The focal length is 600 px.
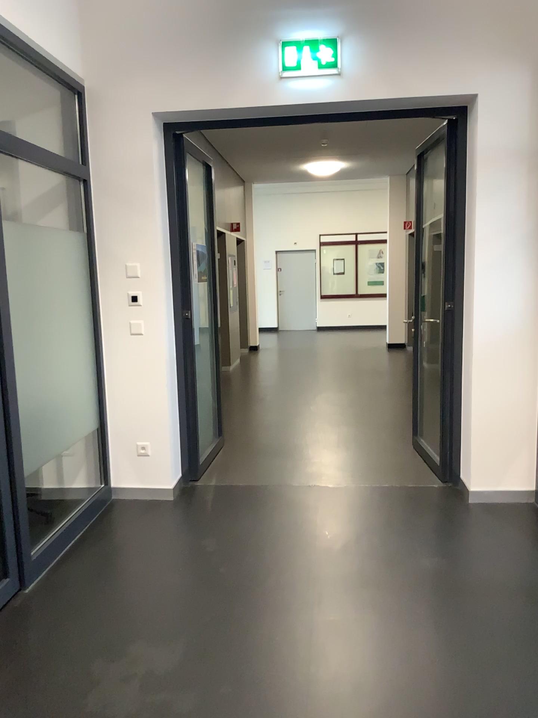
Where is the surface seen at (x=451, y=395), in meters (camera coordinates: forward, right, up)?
(3.97, 1.20, -0.26)

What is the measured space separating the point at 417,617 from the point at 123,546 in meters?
1.60

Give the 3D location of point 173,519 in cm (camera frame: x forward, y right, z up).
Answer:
(362, -58, -98)

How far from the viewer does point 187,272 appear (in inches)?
157

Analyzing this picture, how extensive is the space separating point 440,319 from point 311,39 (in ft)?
6.40

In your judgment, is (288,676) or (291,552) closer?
(288,676)

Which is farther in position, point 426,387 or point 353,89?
point 426,387

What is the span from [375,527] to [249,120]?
2.57 m

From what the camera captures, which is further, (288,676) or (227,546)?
(227,546)

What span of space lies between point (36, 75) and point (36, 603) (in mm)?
2982

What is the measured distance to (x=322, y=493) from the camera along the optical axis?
156 inches

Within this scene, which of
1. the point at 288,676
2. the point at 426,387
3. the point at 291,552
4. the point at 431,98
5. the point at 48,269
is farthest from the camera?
the point at 426,387

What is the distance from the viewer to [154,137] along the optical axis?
364 cm

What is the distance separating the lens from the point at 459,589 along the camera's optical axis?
2754mm

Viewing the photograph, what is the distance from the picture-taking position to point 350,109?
3.55 meters

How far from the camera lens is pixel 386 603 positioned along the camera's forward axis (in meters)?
2.66

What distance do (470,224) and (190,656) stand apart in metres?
2.80

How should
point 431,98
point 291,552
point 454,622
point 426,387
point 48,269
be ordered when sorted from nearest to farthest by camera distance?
point 454,622 → point 291,552 → point 431,98 → point 48,269 → point 426,387

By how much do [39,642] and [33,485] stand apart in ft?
5.40

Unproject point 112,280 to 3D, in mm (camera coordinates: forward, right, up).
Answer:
(3811, -1006, 486)

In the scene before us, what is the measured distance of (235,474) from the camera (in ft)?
14.3

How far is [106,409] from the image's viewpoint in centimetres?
393

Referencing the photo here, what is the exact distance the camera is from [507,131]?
345cm
